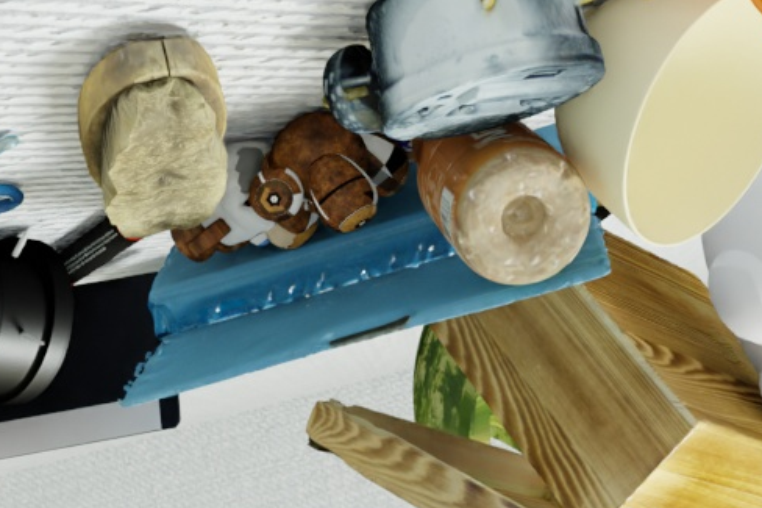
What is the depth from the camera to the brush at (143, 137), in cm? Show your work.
Edges: (153, 35), (153, 234)
Physical size across the view: about 8.2 cm
Size in the image = 234 - 35 = 199 px
Focal length: about 1430 px
Distance from the camera = focal length * physical size / size in the image = 1430 * 8.2 / 199 = 58.9 cm
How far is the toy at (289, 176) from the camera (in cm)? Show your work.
Edges: (171, 231), (408, 159)
Physical size across the view: about 12.0 cm
Size in the image = sqrt((408 - 171)^2 + (231 - 159)^2) = 248 px
Distance from the camera = focal length * physical size / size in the image = 1430 * 12.0 / 248 = 69.2 cm
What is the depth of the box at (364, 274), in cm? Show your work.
Edges: (125, 385), (606, 255)
Physical size across the view: about 24.2 cm
Size in the image = sqrt((606 - 125)^2 + (385 - 255)^2) = 498 px
Distance from the camera = focal length * physical size / size in the image = 1430 * 24.2 / 498 = 69.5 cm
